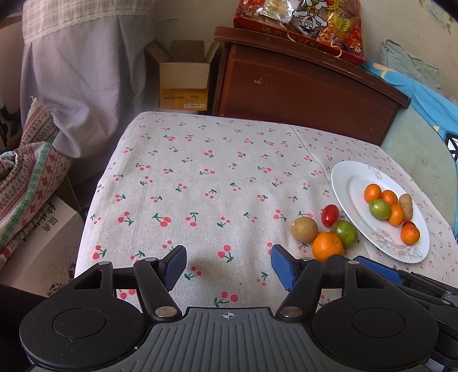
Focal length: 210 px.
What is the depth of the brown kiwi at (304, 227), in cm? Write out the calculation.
Real size ≈ 2.6 cm
Edges: (304, 216), (304, 243)
Apparent size = 243 − 216 = 27 px
Depth = focal length × real size ÷ apparent size = 210 × 2.6 ÷ 27 = 20.2 cm
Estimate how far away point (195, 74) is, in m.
0.45
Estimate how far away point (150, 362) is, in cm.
3.8
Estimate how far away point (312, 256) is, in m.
0.20
